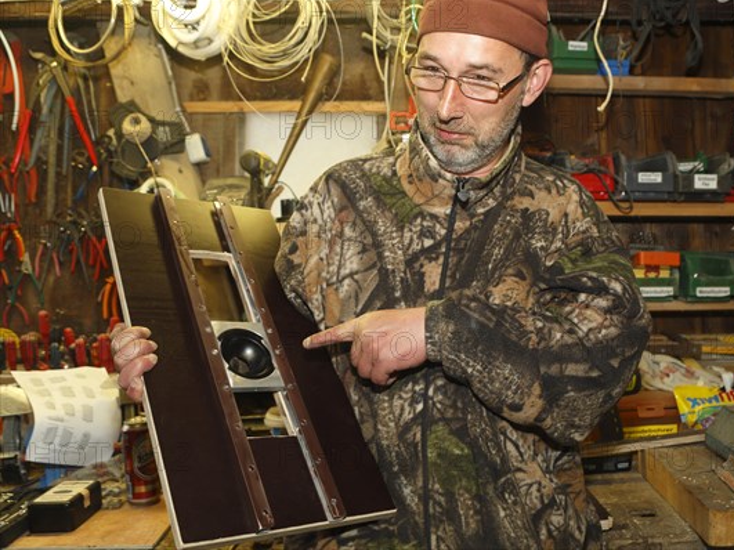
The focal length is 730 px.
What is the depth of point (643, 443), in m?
2.203
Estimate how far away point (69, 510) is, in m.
1.691
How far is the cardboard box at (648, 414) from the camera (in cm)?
235.7
